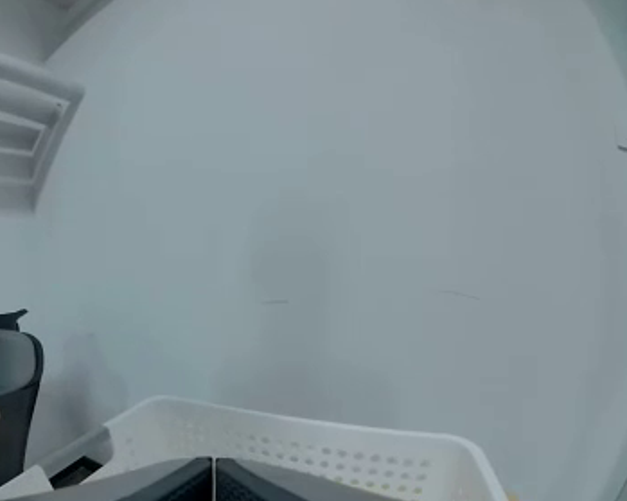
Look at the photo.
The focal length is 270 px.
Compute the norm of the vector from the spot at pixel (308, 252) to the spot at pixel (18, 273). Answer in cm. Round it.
138 cm.
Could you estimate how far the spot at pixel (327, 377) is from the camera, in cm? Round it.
71 cm.
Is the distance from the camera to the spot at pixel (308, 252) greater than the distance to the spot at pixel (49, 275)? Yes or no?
No.
